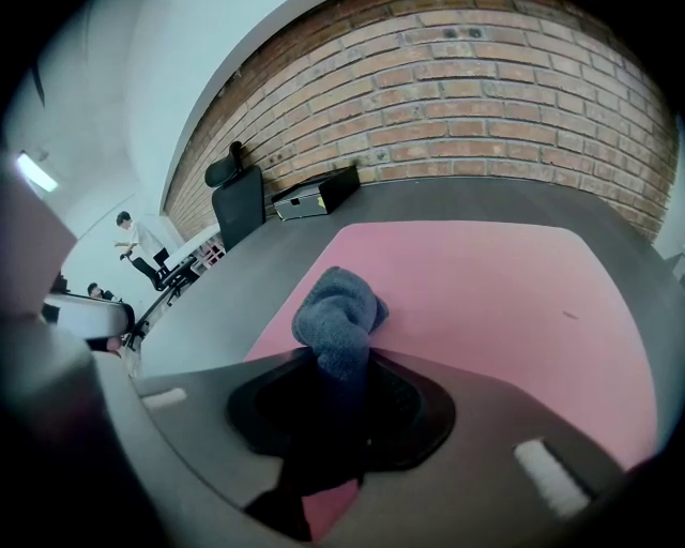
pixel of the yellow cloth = no yellow cloth in view
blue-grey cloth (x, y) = 337,311
